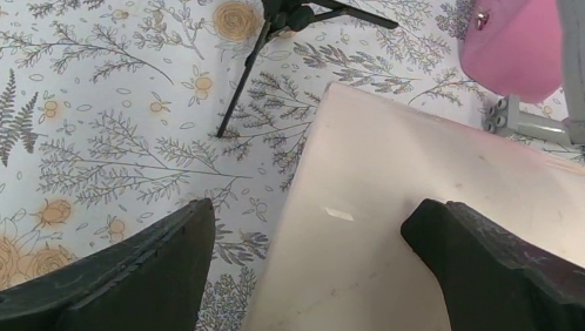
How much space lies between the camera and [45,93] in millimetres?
402

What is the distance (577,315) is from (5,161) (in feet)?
1.328

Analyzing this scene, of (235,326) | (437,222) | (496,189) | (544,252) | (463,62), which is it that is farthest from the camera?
(463,62)

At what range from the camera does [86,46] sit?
1.365 feet

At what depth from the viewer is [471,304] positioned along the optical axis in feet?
0.373

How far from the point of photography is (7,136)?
390 millimetres

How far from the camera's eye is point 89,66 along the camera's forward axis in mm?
412

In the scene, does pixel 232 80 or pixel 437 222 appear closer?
pixel 437 222

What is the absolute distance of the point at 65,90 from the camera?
0.404m

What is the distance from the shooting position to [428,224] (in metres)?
0.145

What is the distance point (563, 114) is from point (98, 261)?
0.458 metres

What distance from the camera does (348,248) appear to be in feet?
0.487

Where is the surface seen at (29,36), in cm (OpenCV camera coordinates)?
(-20.9, -10.3, 41.4)

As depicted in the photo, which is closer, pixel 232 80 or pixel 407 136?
pixel 407 136

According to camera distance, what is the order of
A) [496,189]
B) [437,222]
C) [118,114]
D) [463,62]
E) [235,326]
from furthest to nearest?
1. [463,62]
2. [118,114]
3. [235,326]
4. [496,189]
5. [437,222]

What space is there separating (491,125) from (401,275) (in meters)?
0.326

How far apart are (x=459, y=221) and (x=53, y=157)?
1.134ft

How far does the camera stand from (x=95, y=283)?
8.6 centimetres

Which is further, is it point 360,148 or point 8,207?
point 8,207

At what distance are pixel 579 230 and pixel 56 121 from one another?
36.7cm

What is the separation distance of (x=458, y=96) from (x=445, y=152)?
0.291 metres

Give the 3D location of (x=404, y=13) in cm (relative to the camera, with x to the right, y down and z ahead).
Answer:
(10.5, -14.1, 45.7)

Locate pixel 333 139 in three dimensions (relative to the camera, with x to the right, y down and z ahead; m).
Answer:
(0.014, -0.009, 0.166)
